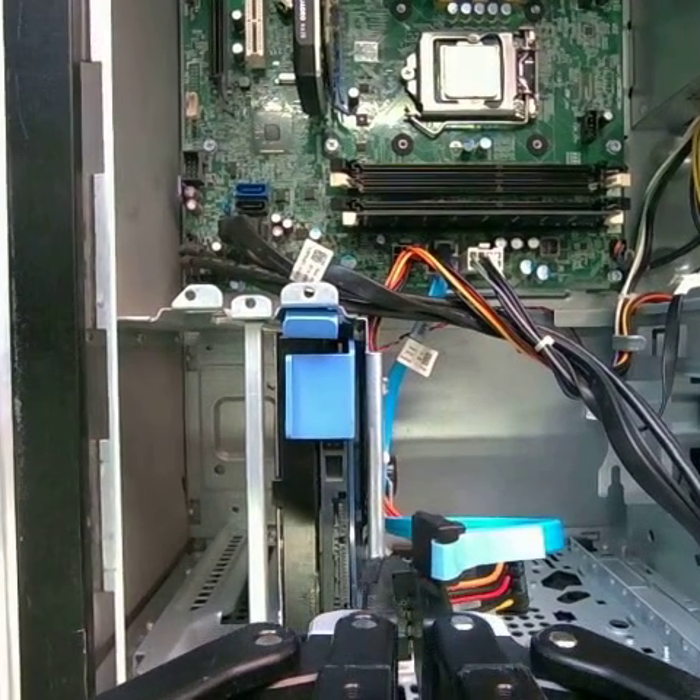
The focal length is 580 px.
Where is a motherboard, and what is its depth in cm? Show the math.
Location: (372, 127)
Edge pixels: (183, 147), (623, 147)
Size in the image = 623 − 183 = 440 px
Physical size ≈ 24.3 cm
Depth = focal length × physical size ÷ size in the image = 580 × 24.3 ÷ 440 = 32.0 cm
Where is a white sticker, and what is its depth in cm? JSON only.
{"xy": [420, 358], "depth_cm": 28.1}
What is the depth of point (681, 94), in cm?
28.6
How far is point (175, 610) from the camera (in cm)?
22.5
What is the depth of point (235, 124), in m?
0.31
